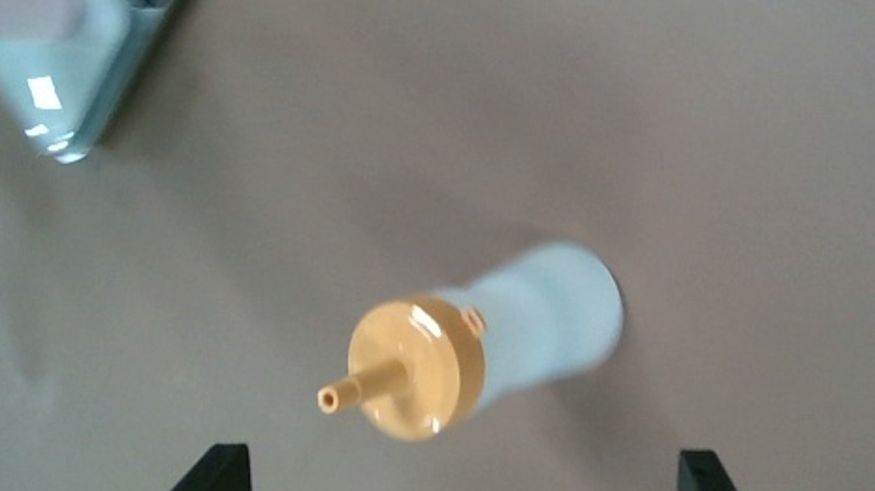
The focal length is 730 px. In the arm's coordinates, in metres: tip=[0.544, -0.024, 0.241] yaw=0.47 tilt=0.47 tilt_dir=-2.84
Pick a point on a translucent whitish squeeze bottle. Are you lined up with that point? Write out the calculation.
Translucent whitish squeeze bottle: at (484, 341)
Going straight down, the gripper lands at: (700, 296)
Gap right in the picture ≈ -0.052 m
Gap up in the picture ≈ 0.001 m
Picture right, in the arm's axes = (cos(yaw), sin(yaw)) = (cos(0.47), sin(0.47)) = (0.892, 0.453)
Picture up, in the arm's axes = (-sin(yaw), cos(yaw)) = (-0.453, 0.892)
Move = gap right × picture right + gap up × picture up = -0.052 × (0.892, 0.453) + 0.001 × (-0.453, 0.892) = (-0.047, -0.023) m
Goal = tip + move = (0.544, -0.024) + (-0.047, -0.023) = (0.497, -0.047) m
Distance to move = √((-0.047)² + (-0.023)²) = 0.052 m
Lined up (within 0.02 m)? 0.052 ≥ 0.02, so no
